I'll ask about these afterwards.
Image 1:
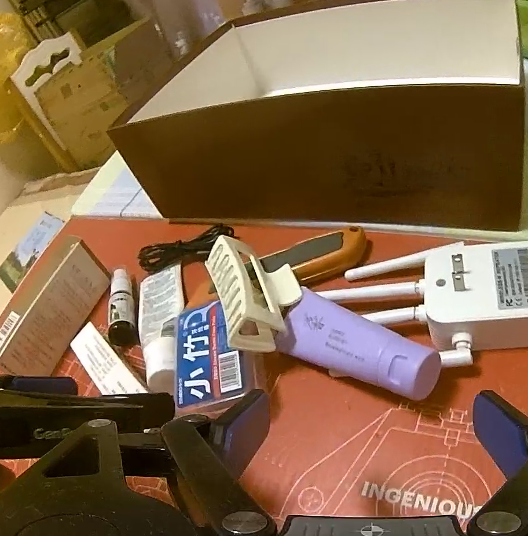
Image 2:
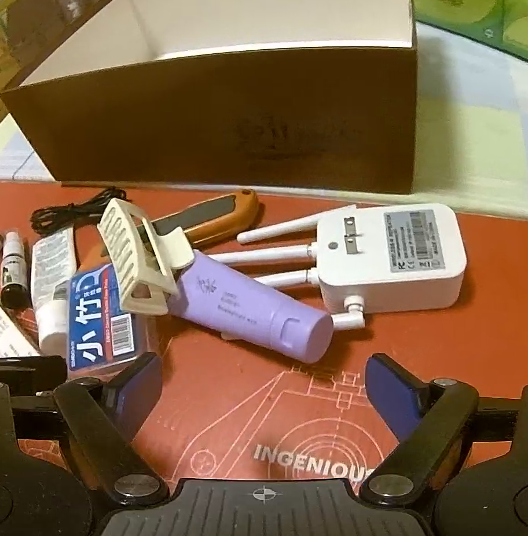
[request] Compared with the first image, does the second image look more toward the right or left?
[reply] right
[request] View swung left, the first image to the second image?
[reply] no
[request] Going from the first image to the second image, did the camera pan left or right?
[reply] right
